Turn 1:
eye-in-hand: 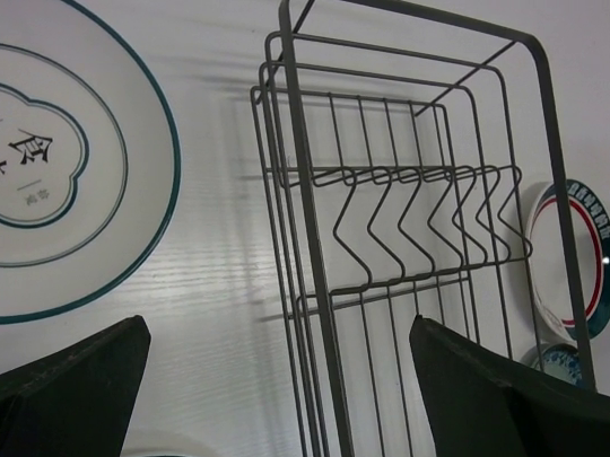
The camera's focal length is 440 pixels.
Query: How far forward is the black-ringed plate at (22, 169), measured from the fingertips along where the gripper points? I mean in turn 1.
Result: 0.133 m
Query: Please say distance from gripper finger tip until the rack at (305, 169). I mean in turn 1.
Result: 0.113 m
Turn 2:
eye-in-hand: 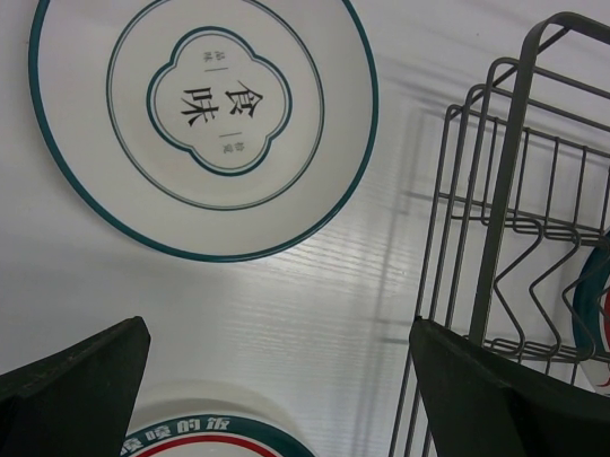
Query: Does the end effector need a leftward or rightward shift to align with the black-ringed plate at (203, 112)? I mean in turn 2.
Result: left
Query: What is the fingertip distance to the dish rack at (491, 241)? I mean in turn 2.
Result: 0.130 m
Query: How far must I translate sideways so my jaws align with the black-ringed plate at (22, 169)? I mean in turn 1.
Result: 0.155 m to the left
